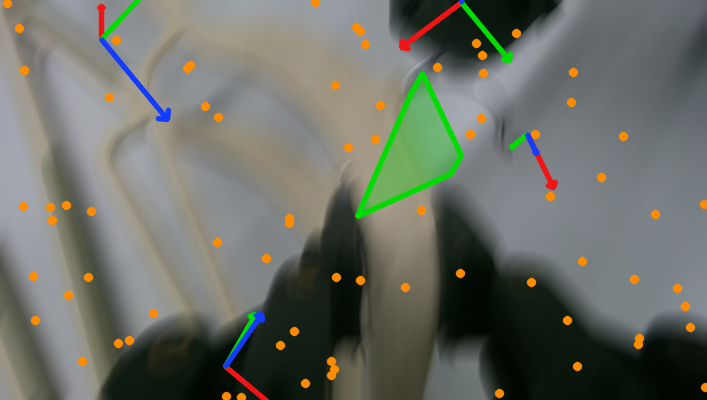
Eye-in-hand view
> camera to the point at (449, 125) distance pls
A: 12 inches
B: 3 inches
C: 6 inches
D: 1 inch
C
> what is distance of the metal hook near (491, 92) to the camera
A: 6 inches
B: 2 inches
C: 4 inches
A
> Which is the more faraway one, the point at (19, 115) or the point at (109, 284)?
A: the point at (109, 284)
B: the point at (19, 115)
B
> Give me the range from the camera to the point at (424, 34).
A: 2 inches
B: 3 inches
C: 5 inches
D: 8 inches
B
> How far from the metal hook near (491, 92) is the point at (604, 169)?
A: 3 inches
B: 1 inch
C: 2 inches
C
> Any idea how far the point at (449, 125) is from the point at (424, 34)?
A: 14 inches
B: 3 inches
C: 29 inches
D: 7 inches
B
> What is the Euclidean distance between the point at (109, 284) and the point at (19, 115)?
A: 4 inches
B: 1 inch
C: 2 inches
A
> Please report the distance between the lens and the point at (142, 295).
5 inches.
